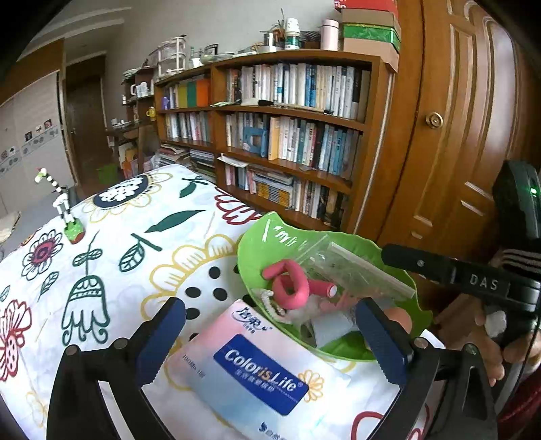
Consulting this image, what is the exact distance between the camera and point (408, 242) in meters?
0.871

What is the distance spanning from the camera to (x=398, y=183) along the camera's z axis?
2.552ft

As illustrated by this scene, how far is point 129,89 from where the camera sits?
1.455 m

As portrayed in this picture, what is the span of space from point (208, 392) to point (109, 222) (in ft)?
1.200

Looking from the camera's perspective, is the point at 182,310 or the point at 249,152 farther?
the point at 249,152

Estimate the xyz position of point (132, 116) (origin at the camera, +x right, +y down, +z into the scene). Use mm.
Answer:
(-1668, -1448, 1752)

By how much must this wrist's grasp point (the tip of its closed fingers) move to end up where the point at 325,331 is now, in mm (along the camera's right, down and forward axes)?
(43, 41, 23)

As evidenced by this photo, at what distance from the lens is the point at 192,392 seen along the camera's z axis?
148 millimetres

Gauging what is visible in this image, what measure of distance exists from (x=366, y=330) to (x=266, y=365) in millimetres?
83

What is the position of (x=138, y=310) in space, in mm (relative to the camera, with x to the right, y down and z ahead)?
(-160, 87, 203)

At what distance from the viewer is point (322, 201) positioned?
3.051 feet

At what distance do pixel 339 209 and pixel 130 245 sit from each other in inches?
32.06

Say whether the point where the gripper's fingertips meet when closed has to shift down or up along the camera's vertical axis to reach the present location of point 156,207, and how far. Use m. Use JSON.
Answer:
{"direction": "up", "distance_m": 0.096}

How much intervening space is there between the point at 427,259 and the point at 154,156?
6.512ft

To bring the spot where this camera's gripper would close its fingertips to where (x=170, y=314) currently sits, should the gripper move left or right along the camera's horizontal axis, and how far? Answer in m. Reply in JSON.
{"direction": "left", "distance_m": 0.050}

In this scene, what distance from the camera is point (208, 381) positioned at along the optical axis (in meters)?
0.122

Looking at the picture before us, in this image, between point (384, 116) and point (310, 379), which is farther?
point (384, 116)

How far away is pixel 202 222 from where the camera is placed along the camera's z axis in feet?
1.098

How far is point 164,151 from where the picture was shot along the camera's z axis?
1419 millimetres

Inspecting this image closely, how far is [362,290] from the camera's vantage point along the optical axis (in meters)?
0.206

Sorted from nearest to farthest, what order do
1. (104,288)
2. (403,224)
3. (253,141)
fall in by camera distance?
(104,288)
(403,224)
(253,141)

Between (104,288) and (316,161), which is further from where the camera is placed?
(316,161)

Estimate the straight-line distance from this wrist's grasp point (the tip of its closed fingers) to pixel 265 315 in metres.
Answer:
0.057

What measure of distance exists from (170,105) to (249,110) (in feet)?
3.146

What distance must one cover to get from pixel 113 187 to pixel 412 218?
1124 mm

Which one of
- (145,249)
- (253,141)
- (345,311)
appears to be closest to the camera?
(345,311)

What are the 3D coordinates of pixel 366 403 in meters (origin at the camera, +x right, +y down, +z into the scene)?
(0.093, 0.164, 0.144)
